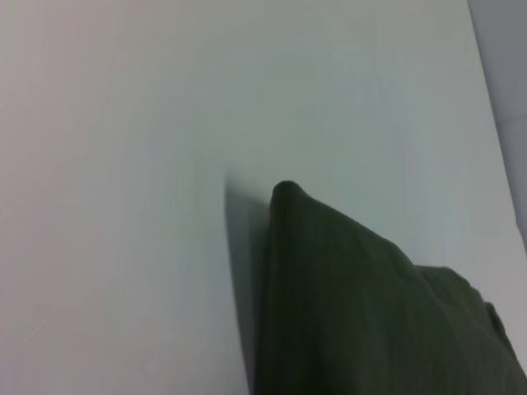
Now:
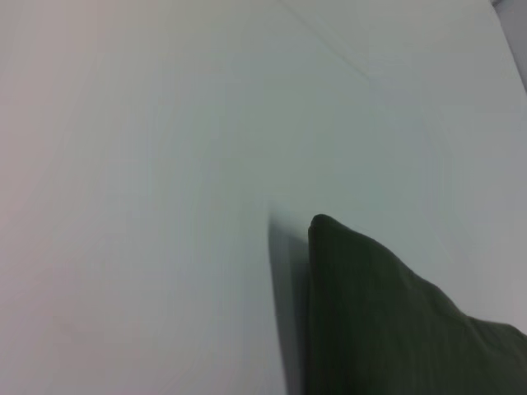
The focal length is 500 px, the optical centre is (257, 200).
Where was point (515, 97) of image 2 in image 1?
[468, 51]
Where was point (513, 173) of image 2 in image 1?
[458, 122]
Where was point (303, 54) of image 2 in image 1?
out of view
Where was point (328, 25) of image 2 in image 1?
out of view
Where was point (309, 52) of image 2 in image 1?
out of view
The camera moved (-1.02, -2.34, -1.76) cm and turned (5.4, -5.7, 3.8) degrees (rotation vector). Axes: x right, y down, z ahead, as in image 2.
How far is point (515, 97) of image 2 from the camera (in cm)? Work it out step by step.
Match in image 1: (468, 51)
Lens distortion: small
Without the rotation = (468, 51) rotated by (-5.4, 5.7, -3.8) degrees = (514, 80)
Shift in y = 80 - 97 = -17 px
Pixels from centre = 80 - 200 = -120 px
Depth = (focal length × move down - pixels from centre × move ahead) / shift = (500 × (-2.34) - (-120) × (-1.76)) / (-17) = (-1170 - 211.2) / (-17) = -1381.2 / (-17) = 81.2 cm
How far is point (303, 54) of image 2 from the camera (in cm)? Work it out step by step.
Match in image 1: out of view, so can't triangulate
Estimated depth ≈ 31.7 cm
